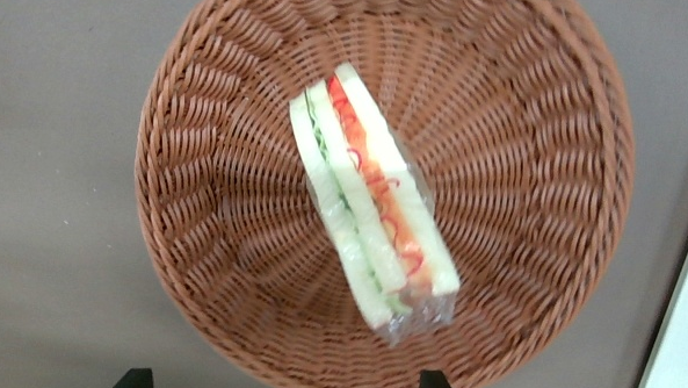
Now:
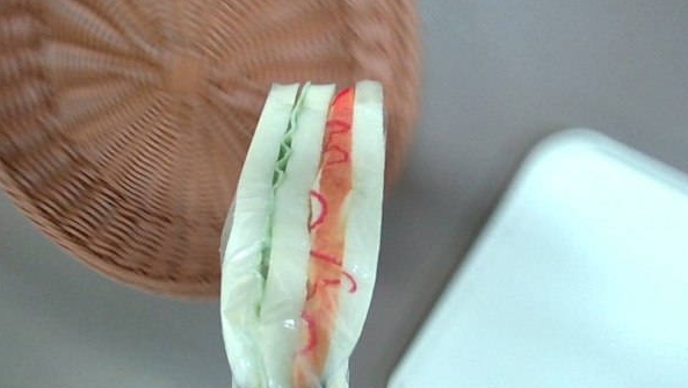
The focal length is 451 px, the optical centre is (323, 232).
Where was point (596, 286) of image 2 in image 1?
out of view
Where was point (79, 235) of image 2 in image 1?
[303, 374]
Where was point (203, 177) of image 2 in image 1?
hidden
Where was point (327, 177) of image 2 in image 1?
moved
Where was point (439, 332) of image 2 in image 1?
[665, 353]
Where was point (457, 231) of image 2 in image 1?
[658, 249]
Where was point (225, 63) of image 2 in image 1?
hidden
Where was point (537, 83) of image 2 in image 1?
out of view
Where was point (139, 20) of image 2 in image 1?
hidden
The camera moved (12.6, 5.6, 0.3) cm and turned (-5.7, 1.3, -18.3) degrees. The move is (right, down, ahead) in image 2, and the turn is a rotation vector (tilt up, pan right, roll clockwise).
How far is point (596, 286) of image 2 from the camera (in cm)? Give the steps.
Match in image 1: out of view, so can't triangulate
Depth by eye: about 33.0 cm
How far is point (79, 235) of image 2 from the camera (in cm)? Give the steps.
Match in image 1: (303, 374)
Lens distortion: small
With the camera's turn undone = (303, 374) rotated by (5.7, -1.3, 18.3) degrees = (258, 312)
Disparity in x = 258 - 79 = 179 px
Pixels from centre = 258 - 323 = -65 px
Depth = (focal length * move right - pixels from centre * move ahead) / disparity = (451 * 12.6 - (-65) * 0.3) / 179 = (5682.6 - (-19.5)) / 179 = 5702.1 / 179 = 31.9 cm
